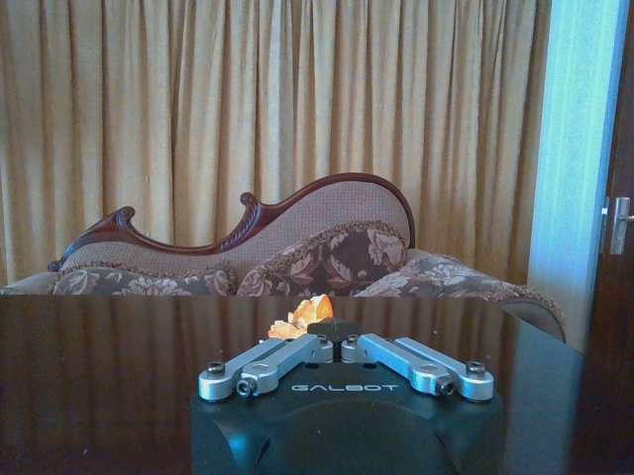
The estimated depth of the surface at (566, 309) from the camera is 1.82 m.
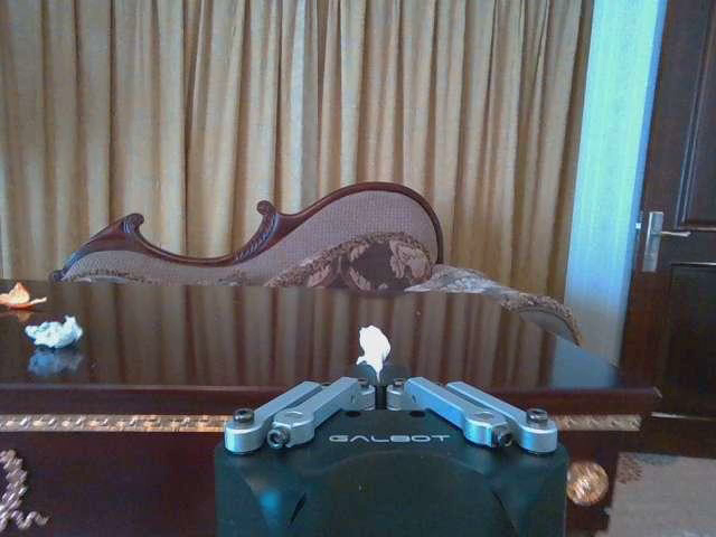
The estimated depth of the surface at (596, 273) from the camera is 2.01 m.
